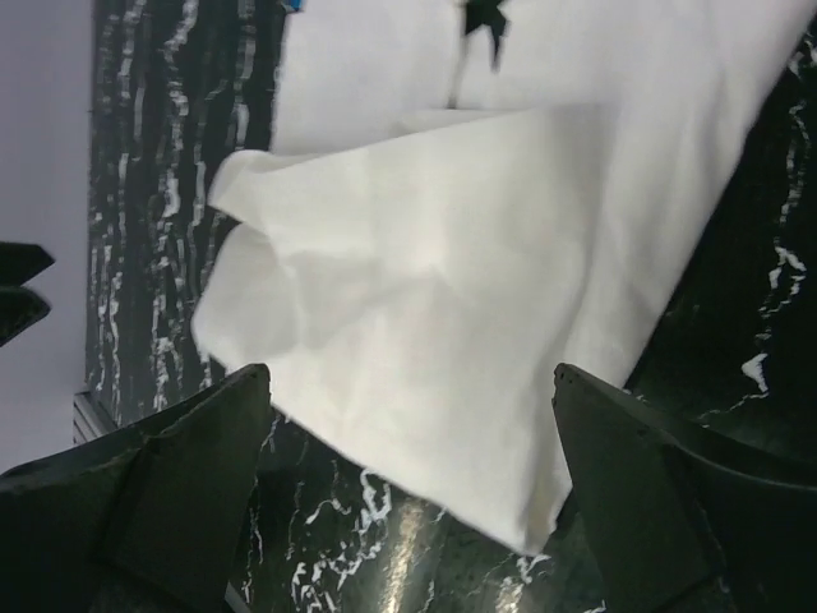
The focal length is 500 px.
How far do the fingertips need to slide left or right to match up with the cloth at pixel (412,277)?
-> 0.2 cm right.
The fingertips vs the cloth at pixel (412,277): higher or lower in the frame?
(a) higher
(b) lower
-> (b)
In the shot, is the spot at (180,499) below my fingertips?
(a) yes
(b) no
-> (a)
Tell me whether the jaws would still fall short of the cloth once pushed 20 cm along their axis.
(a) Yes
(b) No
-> (b)
